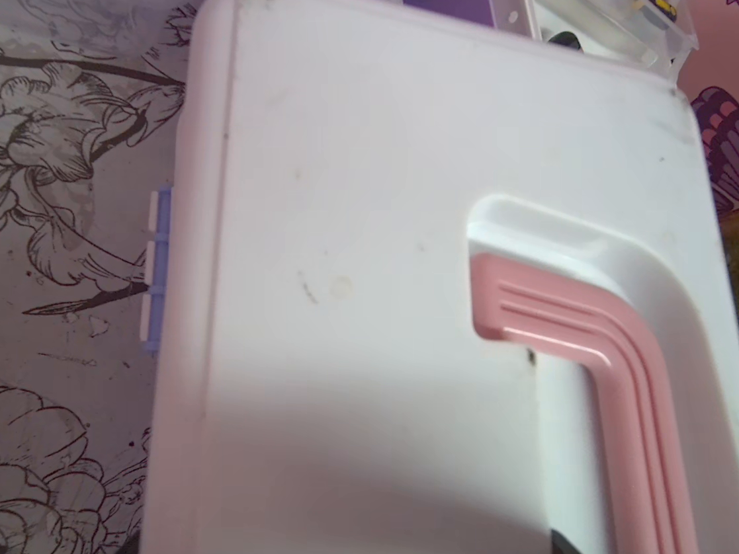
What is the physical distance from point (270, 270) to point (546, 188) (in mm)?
63

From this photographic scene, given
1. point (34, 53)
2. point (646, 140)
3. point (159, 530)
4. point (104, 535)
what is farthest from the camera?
point (34, 53)

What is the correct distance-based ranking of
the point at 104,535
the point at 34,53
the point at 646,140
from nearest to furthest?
1. the point at 646,140
2. the point at 104,535
3. the point at 34,53

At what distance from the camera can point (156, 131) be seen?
0.664ft

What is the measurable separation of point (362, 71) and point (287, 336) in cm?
5.3

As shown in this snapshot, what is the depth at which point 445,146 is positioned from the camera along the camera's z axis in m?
0.095

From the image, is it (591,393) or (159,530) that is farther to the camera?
(591,393)

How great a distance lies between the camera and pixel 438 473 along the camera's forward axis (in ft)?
0.256

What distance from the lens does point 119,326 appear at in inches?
6.86

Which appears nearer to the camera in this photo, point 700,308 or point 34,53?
point 700,308

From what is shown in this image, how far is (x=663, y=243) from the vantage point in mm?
109

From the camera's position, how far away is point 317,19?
93mm

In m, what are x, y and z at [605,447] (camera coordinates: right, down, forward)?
(0.054, 0.037, 0.102)

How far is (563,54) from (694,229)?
0.168 feet

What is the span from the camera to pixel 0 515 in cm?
13.9

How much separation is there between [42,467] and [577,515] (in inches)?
6.67

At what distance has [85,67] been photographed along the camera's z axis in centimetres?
19.0

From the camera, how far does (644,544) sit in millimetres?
94

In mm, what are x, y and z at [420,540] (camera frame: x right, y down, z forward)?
(8, 42, 74)

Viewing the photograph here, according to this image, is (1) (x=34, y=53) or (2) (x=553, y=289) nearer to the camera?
(2) (x=553, y=289)

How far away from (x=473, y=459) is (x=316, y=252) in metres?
0.046

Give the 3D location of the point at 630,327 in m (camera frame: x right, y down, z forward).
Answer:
(0.059, 0.011, 0.103)

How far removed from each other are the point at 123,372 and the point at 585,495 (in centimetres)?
16.3
